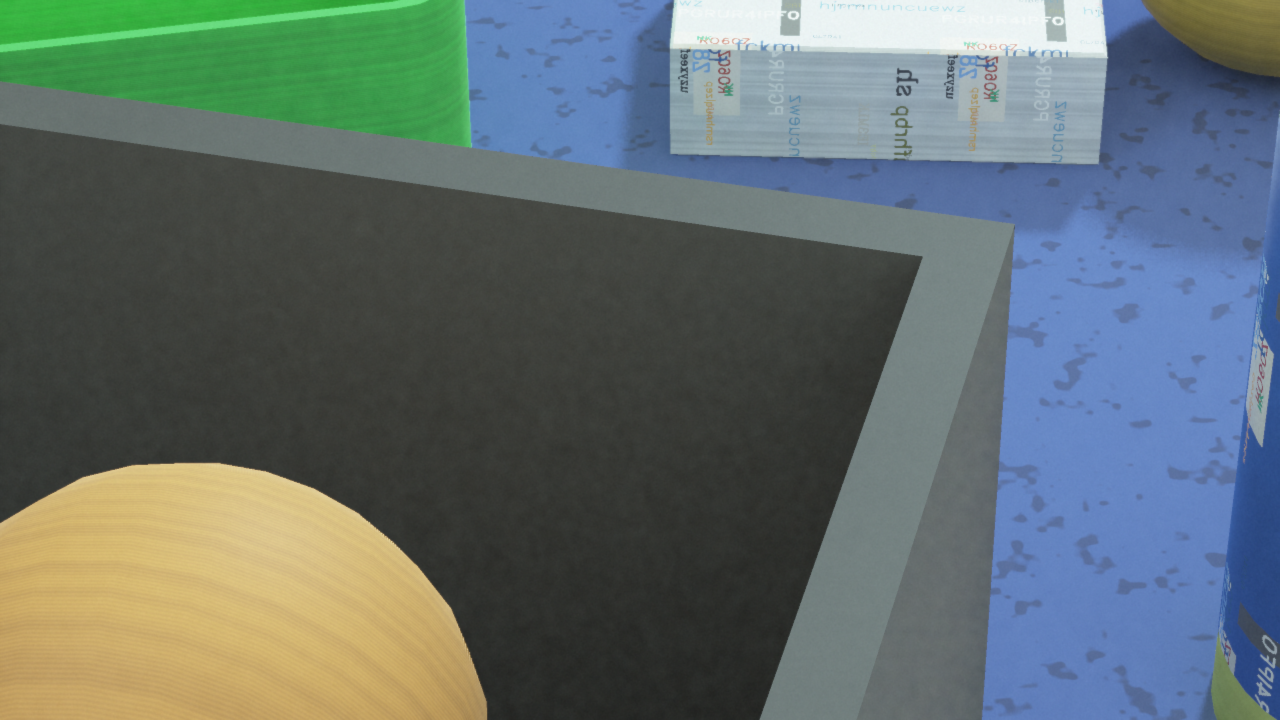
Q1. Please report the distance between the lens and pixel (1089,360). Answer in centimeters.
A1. 69.2

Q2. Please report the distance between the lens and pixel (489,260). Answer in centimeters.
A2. 53.5

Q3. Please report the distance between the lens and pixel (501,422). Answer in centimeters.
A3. 55.4

